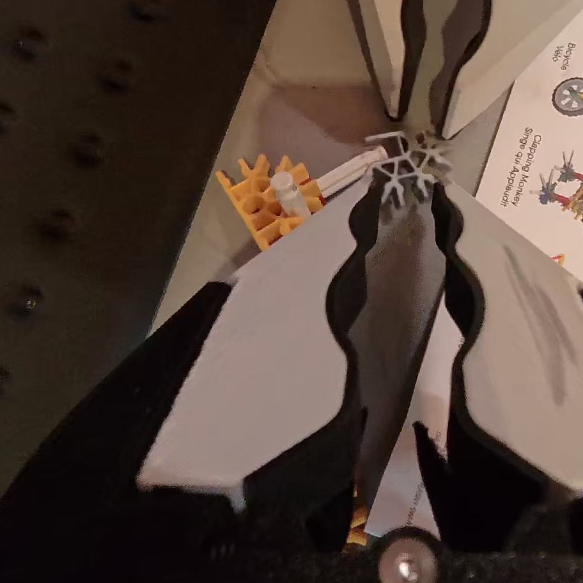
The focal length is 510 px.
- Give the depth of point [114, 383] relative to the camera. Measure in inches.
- The depth is 3.4 inches.
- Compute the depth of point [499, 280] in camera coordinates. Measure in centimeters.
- 9.0 centimeters from the camera.
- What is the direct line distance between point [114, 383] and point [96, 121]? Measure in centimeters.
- I get 9.4 centimeters.
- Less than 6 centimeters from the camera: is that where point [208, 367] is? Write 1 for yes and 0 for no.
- 0
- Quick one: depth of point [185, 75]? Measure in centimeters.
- About 15.3 centimeters.
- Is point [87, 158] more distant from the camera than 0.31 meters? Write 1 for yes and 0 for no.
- 0
